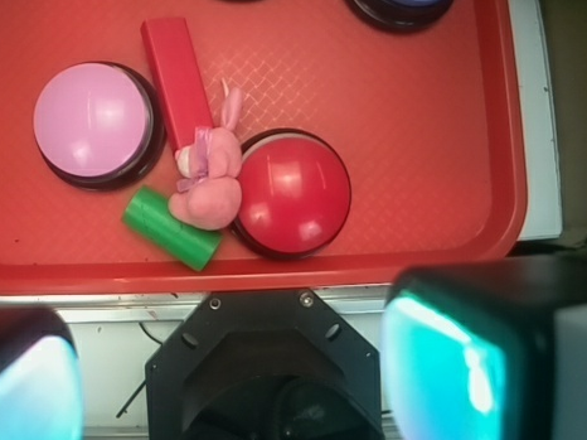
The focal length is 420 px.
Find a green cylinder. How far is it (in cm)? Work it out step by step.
Position in the image: (171, 228)
Edges: (130, 200), (212, 255)
Span in pixels = √((212 − 130)² + (255 − 200)²) = 99 px
Physical span ≈ 6.0 cm
Distance = focal length × physical span / span in pixels = 420 × 6.0 / 99 = 25.5 cm
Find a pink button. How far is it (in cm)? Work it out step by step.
Position in the image: (92, 120)
Edges: (96, 62), (96, 188)
Span in pixels = 188 − 62 = 126 px
Physical span ≈ 7.8 cm
Distance = focal length × physical span / span in pixels = 420 × 7.8 / 126 = 26.0 cm
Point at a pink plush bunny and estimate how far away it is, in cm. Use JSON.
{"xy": [205, 185], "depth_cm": 22.8}
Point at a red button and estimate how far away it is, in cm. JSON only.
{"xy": [291, 193], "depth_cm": 25.1}
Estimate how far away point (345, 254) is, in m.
0.29
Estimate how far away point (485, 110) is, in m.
0.30
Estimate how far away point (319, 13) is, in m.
0.30
